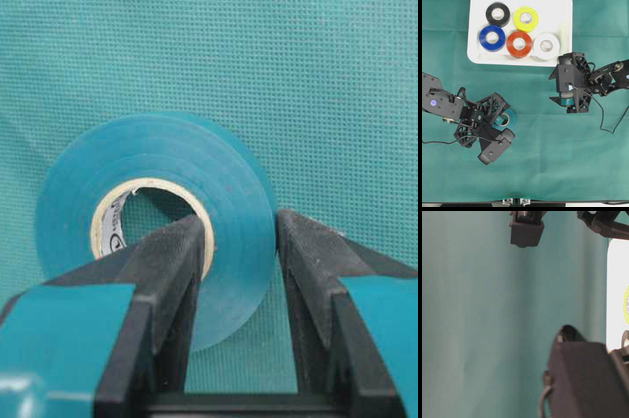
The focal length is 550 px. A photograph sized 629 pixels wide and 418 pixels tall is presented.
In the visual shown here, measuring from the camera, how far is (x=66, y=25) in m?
0.172

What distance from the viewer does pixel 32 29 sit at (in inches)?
6.88

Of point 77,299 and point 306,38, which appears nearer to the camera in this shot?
point 77,299

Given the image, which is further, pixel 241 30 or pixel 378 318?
pixel 241 30

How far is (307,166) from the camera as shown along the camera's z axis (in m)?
0.165

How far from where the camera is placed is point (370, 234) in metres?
0.165

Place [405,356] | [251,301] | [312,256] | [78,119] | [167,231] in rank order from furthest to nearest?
[78,119], [251,301], [167,231], [312,256], [405,356]

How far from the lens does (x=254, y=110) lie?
165 millimetres

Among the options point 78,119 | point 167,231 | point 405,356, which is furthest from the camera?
point 78,119

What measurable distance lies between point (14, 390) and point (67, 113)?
0.128 meters

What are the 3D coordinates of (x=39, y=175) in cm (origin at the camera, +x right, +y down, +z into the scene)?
(-5.6, -1.1, 18.5)

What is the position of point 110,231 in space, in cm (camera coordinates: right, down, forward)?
(-2.9, 0.7, 16.5)

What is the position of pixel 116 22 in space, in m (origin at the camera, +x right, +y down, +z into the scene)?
(-0.028, -0.057, 0.169)

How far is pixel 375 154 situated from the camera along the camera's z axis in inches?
6.29

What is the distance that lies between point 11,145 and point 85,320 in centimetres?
12.2

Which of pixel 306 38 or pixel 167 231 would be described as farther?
pixel 306 38

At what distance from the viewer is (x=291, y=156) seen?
16.5 centimetres

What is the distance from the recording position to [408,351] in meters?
0.069

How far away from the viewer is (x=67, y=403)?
0.213 feet

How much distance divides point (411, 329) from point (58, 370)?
1.80 inches

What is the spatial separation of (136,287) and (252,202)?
0.063 metres

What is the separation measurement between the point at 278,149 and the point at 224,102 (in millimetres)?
22

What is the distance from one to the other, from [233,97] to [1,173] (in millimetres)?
83
